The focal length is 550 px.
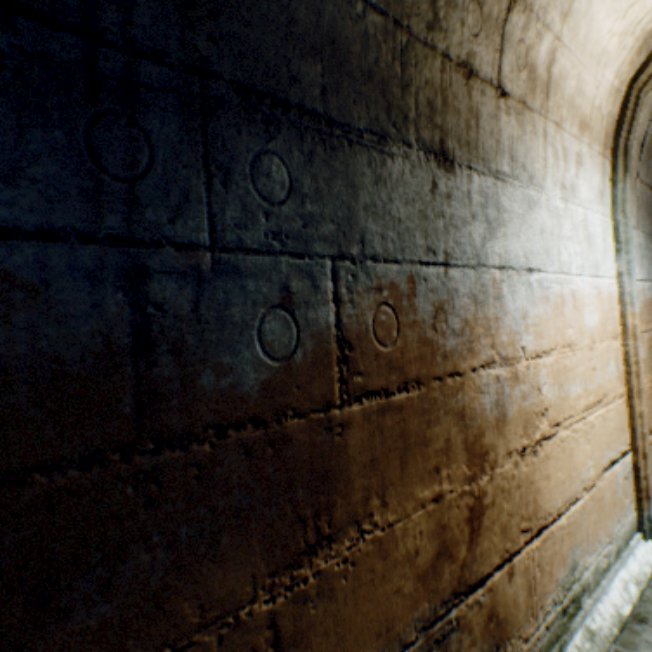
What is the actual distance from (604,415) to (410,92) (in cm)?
201

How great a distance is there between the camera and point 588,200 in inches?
109

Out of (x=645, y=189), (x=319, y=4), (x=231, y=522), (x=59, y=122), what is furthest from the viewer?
(x=645, y=189)

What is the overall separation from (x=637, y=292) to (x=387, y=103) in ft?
8.81

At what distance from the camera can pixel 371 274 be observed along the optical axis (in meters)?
1.39

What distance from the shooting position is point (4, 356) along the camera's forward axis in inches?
30.5

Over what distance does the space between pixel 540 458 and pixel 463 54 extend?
4.89 feet

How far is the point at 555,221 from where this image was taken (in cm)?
240

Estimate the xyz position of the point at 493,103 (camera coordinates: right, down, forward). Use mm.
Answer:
(609, -809, 1959)

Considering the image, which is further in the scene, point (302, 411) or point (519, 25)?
point (519, 25)

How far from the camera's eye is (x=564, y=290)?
2.43 m

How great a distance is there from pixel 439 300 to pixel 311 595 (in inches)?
33.9

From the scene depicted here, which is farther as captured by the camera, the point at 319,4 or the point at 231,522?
the point at 319,4

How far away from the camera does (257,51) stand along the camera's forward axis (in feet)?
3.74

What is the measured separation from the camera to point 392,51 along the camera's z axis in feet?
4.91

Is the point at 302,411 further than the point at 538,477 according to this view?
No

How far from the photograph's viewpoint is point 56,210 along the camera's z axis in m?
0.83

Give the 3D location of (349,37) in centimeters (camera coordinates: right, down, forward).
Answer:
(6, -72, 136)

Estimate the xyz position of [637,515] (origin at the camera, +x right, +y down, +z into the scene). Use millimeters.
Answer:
(1751, 1063, 3068)

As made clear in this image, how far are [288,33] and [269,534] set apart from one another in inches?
41.5

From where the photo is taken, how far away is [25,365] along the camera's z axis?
0.79 meters

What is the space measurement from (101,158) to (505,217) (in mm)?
1518

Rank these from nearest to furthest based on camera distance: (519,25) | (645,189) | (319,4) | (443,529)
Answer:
(319,4), (443,529), (519,25), (645,189)
